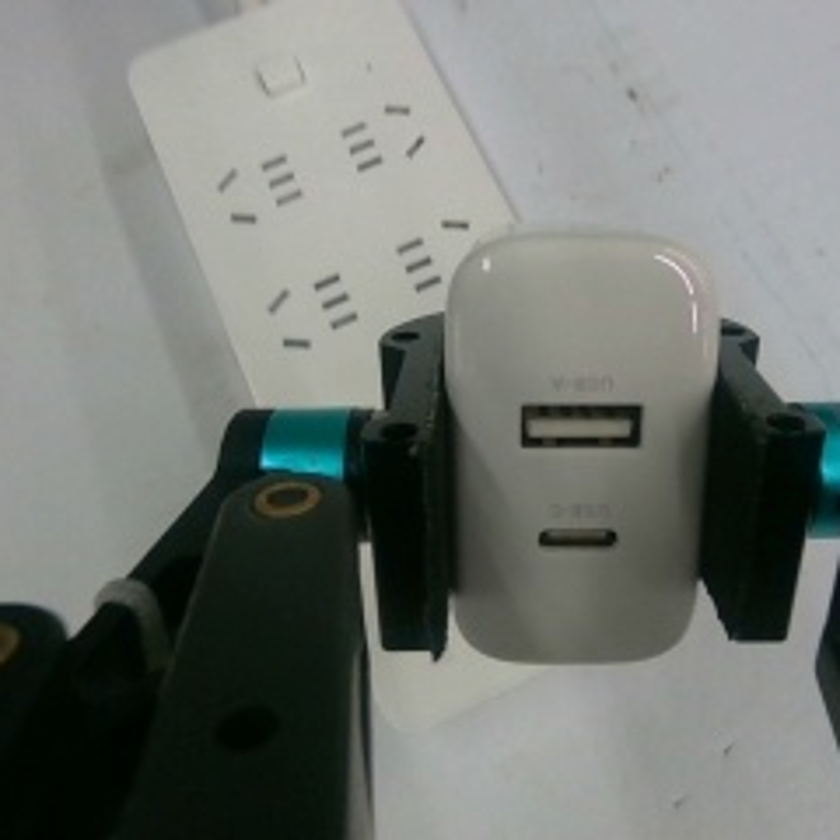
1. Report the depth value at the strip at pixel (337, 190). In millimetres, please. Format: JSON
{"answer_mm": 219}
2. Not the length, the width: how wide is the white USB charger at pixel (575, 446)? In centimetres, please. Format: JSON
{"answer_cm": 3.0}
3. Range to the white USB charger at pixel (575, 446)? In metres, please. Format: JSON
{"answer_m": 0.089}
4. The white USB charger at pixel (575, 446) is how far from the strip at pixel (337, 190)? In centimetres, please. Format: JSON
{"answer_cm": 15.7}
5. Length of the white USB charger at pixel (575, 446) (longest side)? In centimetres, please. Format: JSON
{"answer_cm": 5.4}
